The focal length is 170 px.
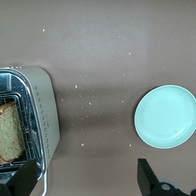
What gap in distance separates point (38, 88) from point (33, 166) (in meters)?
0.249

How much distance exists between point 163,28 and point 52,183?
593 mm

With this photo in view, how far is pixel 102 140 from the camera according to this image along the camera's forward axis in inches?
21.11

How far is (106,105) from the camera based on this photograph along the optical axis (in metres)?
0.514

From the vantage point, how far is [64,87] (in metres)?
0.498

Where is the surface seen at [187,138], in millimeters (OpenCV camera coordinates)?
(278, 126, 524)

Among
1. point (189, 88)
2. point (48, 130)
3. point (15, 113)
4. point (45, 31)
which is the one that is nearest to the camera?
point (15, 113)

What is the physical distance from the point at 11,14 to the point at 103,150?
47.6 centimetres

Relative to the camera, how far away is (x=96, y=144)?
53.8 cm

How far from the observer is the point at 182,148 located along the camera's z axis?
1.810ft

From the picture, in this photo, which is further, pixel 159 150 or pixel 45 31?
pixel 159 150

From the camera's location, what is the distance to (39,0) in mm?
450

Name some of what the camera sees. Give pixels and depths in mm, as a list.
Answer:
- pale green plate (167,116): 523 mm
- toaster (42,113): 363 mm

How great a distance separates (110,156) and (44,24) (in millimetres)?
442

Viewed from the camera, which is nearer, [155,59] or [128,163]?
[155,59]

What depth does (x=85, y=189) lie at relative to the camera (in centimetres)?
57.0

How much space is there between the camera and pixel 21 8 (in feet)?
1.483

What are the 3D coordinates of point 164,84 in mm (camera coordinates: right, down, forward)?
(198, -41, 507)
